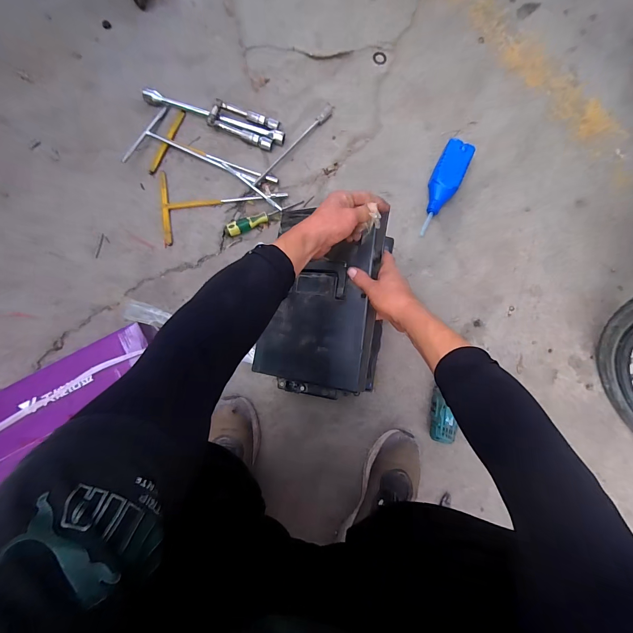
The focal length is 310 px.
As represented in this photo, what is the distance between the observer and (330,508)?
631mm

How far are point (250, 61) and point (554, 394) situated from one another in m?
1.096

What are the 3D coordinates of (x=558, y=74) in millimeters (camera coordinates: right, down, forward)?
(639, -638, 813)

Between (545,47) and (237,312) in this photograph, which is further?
(545,47)

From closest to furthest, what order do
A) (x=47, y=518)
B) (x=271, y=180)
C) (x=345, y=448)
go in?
(x=47, y=518) < (x=345, y=448) < (x=271, y=180)

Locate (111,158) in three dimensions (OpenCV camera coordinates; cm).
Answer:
(-46.5, -35.9, 69.8)

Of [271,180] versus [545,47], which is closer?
[271,180]

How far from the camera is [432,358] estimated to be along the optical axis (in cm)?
36.4

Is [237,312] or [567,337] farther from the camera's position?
[567,337]

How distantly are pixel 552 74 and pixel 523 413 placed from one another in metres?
0.999

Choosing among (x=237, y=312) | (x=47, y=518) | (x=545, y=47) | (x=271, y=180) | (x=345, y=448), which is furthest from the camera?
(x=545, y=47)

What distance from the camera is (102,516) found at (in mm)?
151

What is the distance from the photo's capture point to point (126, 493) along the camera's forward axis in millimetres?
162

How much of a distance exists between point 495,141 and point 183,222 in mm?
775

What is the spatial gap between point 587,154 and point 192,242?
3.281 ft

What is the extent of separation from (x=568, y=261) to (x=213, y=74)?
0.979 m

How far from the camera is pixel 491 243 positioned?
747mm

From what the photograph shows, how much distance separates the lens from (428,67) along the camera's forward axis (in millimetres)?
792

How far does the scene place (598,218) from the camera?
0.753 metres

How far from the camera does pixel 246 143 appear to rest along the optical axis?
0.745 m

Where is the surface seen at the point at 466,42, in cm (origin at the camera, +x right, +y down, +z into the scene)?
(39.5, -72.1, 81.0)

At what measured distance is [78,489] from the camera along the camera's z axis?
0.155 metres

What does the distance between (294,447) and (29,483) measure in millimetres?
542
